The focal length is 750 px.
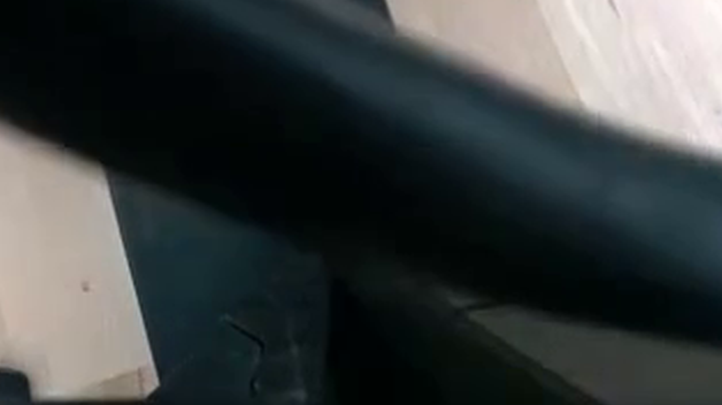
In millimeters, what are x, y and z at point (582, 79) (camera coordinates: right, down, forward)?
(47, -27, 168)

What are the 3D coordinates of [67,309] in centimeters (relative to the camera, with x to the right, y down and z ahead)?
(-6.4, 2.4, 15.9)

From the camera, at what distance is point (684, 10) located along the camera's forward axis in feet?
0.557

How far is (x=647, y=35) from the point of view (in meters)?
0.169

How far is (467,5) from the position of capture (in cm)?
16.7

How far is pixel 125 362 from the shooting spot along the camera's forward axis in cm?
15.9

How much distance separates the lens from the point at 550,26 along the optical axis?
168 millimetres

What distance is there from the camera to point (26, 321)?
15.8cm

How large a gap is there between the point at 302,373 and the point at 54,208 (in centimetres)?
11.2

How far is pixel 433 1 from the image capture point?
0.167 m

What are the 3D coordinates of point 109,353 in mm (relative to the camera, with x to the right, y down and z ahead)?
(-54, 32, 159)

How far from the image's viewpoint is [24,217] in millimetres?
159

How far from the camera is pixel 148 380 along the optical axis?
0.159 m
